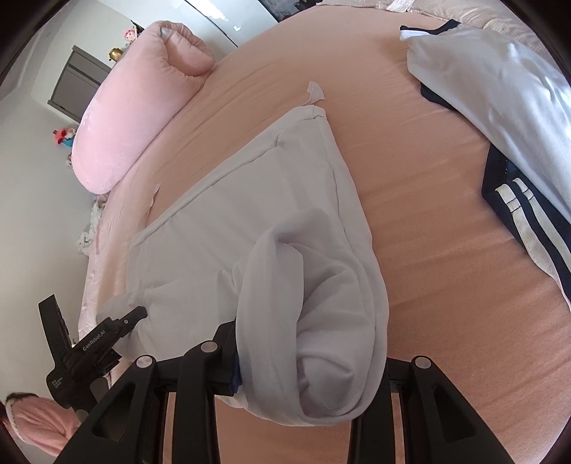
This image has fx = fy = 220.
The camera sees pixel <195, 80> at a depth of 54.5 centimeters.
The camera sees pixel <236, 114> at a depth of 29.6 centimeters.
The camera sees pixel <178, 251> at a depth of 22.9 centimeters.
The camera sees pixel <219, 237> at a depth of 19.7 centimeters.
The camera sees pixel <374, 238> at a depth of 12.3 centimeters.
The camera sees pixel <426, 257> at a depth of 10.3 centimeters.
